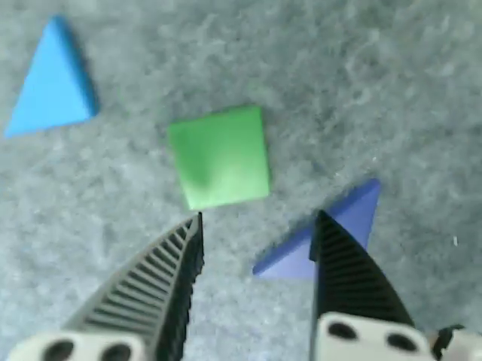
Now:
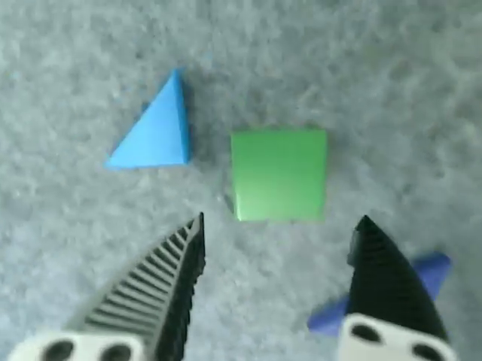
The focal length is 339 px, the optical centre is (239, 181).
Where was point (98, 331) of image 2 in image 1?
on the gripper
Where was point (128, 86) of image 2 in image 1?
[15, 44]
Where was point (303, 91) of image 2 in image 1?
[199, 25]
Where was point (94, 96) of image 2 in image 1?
out of view
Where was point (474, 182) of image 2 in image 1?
[392, 99]
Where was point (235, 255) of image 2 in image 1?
[169, 210]
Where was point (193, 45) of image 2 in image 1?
out of view
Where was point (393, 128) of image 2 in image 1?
[300, 53]
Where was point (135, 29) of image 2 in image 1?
out of view
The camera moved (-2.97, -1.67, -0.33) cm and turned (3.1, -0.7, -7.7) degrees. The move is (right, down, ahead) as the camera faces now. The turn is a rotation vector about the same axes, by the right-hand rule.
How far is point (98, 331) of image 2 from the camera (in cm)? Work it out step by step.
In image 1: it moves with the camera, so can't triangulate
Depth by eye ≈ 7.6 cm
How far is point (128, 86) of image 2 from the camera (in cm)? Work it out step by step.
In image 1: (15, 44)
Lens distortion: small
With the camera's turn undone = (15, 44) rotated by (-3.1, 0.7, 7.7) degrees = (44, 38)
Shift in x = 44 − 128 = -84 px
Pixels from centre = 44 − 239 = -195 px
Depth = (focal length × move right − pixels from centre × move ahead) ÷ shift = (339 × (-2.97) − (-195) × (-0.33)) ÷ (-84) = (-1006.83 − 64.35) ÷ (-84) = -1071.18 ÷ (-84) = 12.8 cm
